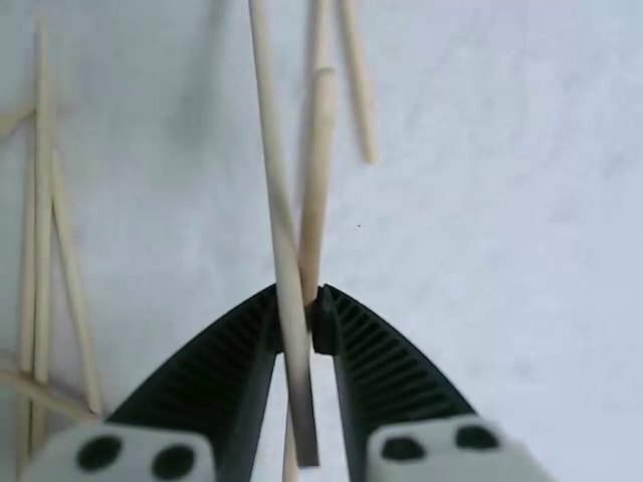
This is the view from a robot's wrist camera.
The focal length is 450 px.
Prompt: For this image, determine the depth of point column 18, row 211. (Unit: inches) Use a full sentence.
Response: In camera coordinates, point column 18, row 211 has a depth of 7.3 in.

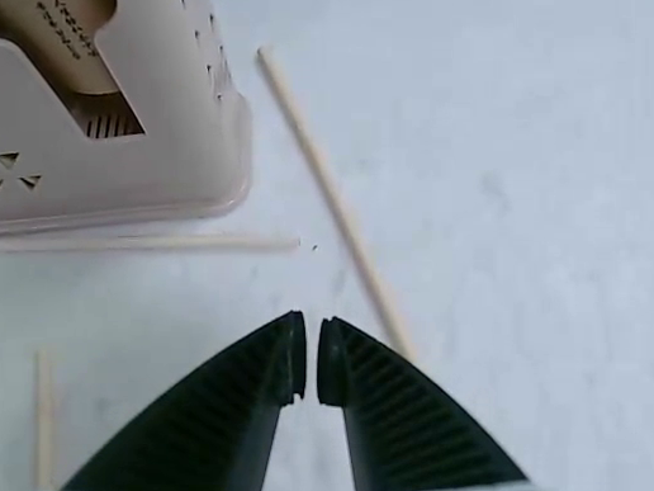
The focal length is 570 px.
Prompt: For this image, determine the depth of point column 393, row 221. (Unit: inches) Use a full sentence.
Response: In camera coordinates, point column 393, row 221 has a depth of 9.7 in.

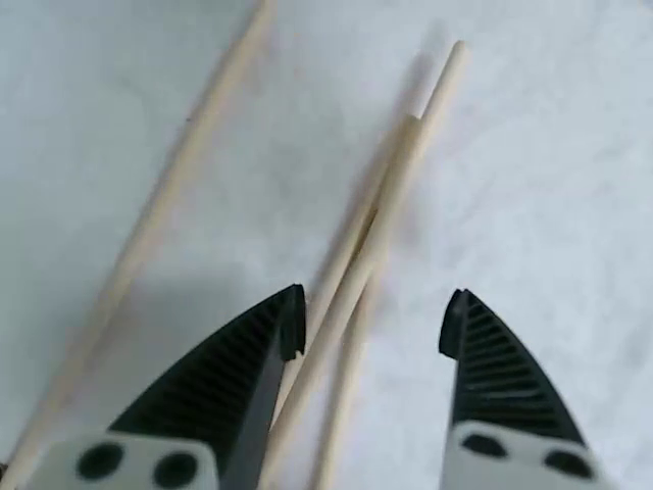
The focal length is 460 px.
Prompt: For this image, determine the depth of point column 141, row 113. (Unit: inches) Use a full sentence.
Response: In camera coordinates, point column 141, row 113 has a depth of 5.9 in.

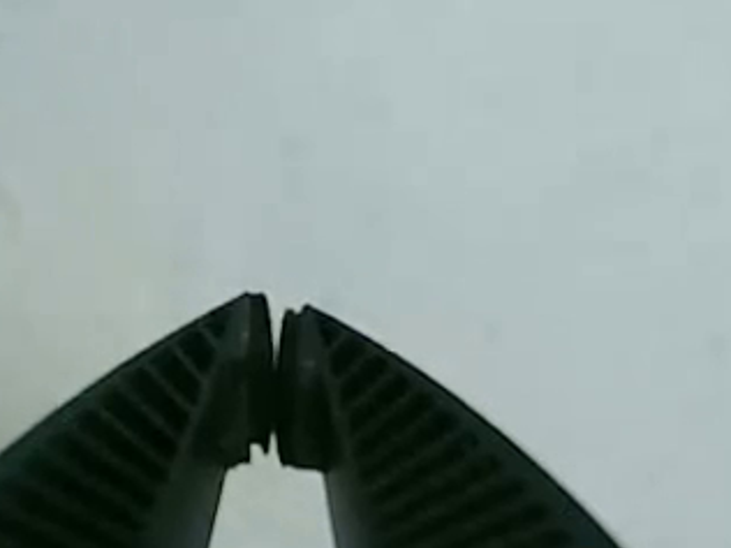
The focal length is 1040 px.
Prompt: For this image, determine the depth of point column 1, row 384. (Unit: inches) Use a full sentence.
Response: In camera coordinates, point column 1, row 384 has a depth of 10.0 in.

